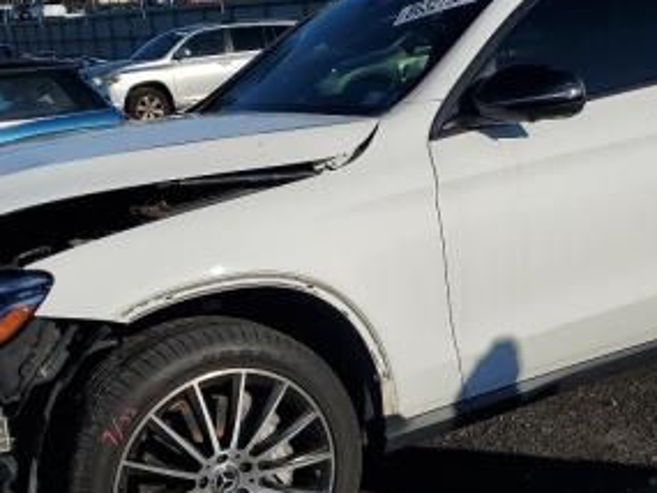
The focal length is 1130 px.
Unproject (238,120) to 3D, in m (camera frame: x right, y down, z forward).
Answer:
(-0.30, -0.42, 3.80)

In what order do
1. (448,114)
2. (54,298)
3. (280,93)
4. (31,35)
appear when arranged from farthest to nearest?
1. (31,35)
2. (280,93)
3. (448,114)
4. (54,298)

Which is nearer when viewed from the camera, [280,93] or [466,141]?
[466,141]

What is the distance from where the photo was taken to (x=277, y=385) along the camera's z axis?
3.16 meters

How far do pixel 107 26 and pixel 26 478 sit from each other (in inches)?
1768

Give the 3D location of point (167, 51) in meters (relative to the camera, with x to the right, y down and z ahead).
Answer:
(-2.76, -3.36, 19.83)

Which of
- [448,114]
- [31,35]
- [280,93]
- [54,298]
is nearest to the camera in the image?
[54,298]

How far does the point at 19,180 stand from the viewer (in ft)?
10.4

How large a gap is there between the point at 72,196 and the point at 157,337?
44 cm

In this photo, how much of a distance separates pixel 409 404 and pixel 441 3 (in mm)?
1417

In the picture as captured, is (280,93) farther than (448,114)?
Yes

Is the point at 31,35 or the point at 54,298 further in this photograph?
the point at 31,35

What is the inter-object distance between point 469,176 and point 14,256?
131 cm

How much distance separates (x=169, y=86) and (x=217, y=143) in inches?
642

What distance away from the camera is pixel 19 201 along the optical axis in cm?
306

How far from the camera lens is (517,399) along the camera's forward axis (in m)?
3.58

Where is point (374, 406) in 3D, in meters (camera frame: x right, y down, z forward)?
(0.14, 0.49, 3.41)

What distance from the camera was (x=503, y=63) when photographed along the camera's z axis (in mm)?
3617

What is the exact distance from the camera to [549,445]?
168 inches

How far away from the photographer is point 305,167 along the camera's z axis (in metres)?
3.27

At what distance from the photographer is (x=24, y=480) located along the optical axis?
9.78 feet

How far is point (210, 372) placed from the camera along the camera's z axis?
10.0 ft

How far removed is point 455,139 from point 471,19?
0.48 metres
